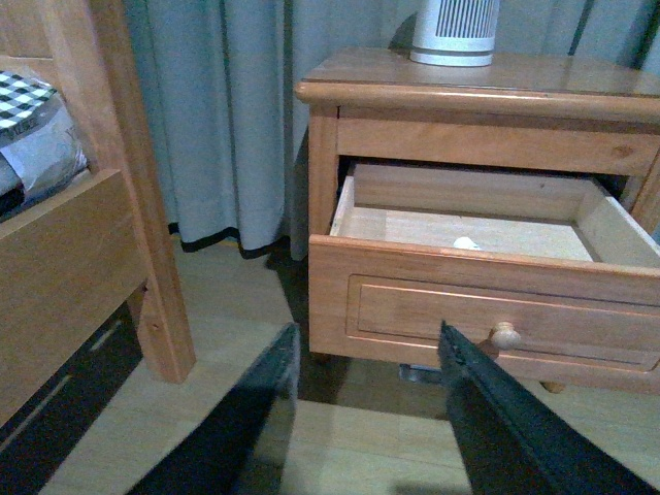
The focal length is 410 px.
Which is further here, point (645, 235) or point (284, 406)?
point (645, 235)

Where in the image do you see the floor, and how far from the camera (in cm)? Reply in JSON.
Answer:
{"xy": [238, 299], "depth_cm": 92.2}

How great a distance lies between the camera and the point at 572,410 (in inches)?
26.35

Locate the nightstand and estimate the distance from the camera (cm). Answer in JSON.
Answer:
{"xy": [485, 139], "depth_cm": 49.2}

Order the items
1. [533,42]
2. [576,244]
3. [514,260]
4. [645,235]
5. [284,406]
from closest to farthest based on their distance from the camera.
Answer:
[284,406], [514,260], [645,235], [576,244], [533,42]

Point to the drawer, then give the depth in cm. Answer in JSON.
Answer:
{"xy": [433, 299], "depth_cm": 37.9}

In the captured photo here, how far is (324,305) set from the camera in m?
0.40

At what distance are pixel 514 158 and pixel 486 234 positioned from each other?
0.12 meters

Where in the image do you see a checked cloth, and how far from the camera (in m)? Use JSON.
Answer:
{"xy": [26, 93], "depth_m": 0.428}

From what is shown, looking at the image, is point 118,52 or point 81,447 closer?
point 118,52

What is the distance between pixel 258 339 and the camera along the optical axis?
0.82 meters

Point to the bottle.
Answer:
[466, 244]

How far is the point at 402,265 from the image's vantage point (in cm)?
36.5

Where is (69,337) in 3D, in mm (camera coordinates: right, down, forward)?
(-299, 97, 469)

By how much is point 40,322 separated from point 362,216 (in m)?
0.42

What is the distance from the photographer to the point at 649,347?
1.211 feet

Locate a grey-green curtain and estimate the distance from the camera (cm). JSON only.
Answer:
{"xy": [228, 124], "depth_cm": 91.3}

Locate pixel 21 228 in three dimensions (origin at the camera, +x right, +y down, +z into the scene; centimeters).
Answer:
(-29.2, -2.4, 38.6)

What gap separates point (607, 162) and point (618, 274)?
215 mm

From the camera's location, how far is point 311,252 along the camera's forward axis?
1.226 feet

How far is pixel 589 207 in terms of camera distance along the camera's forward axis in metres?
0.55

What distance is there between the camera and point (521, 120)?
1.555 feet

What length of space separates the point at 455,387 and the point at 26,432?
31.01 inches
